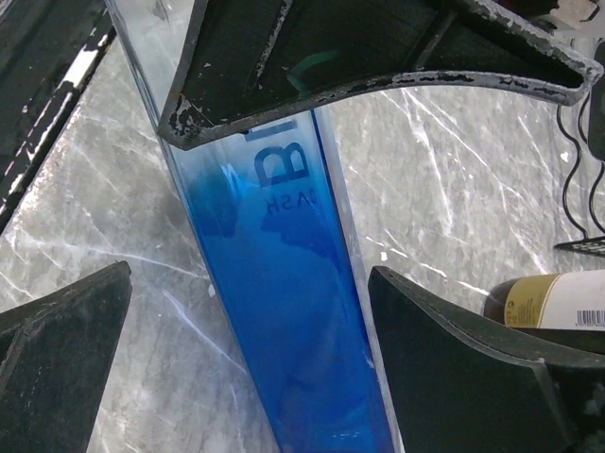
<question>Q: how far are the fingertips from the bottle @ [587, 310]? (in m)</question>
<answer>approximately 0.255 metres</answer>
